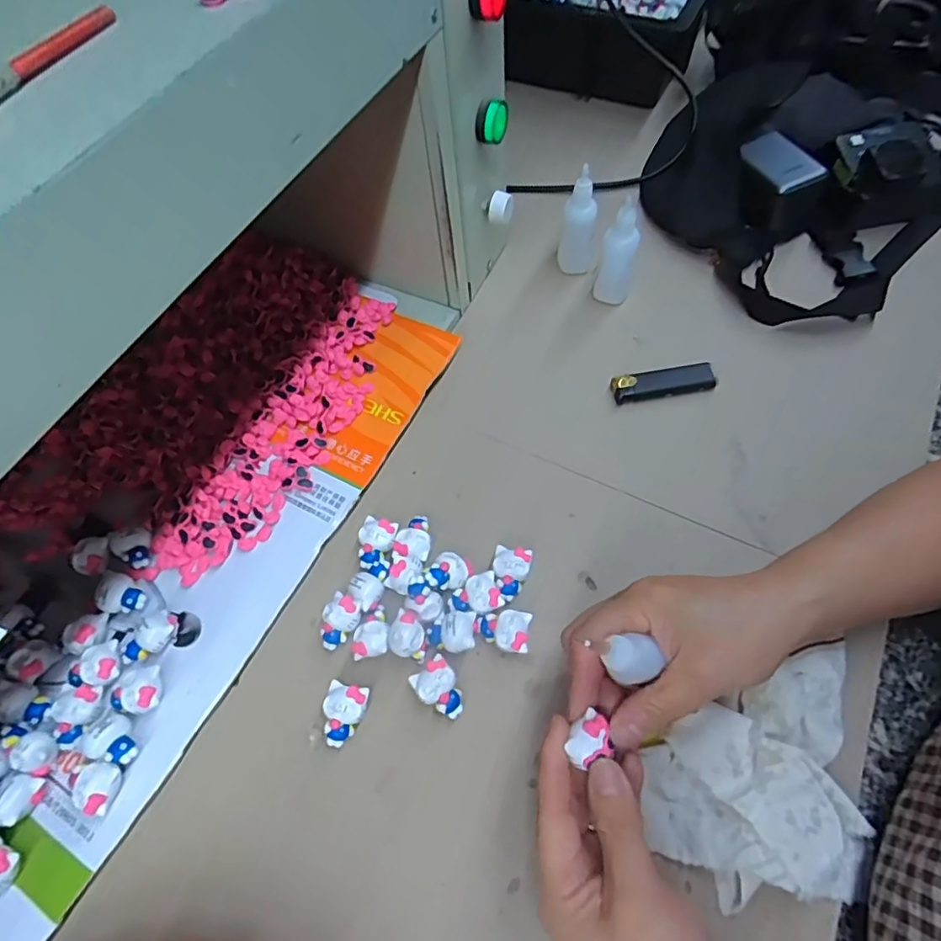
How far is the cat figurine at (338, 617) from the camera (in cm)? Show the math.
Edges: (356, 600), (322, 645)
Physical size ≈ 3.7 cm
Size in pixels = √((356 - 322)² + (645 - 600)²) = 56 px
Focal length ≈ 570 px
Depth = focal length · physical size / size in pixels = 570 · 3.7 / 56 = 37.7 cm
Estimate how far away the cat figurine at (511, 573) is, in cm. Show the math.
Edges: (508, 548), (509, 601)
Physical size ≈ 3.6 cm
Size in pixels = √((509 - 508)² + (601 - 548)²) = 53 px
Depth = focal length · physical size / size in pixels = 570 · 3.6 / 53 = 38.7 cm
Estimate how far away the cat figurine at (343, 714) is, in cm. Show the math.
Edges: (349, 685), (335, 748)
Physical size ≈ 4.0 cm
Size in pixels = √((349 - 335)² + (748 - 685)²) = 65 px
Depth = focal length · physical size / size in pixels = 570 · 4.0 / 65 = 35.1 cm
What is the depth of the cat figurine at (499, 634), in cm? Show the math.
Edges: (473, 629), (529, 629)
Physical size ≈ 3.6 cm
Size in pixels = 529 - 473 = 56 px
Depth = focal length · physical size / size in pixels = 570 · 3.6 / 56 = 36.6 cm
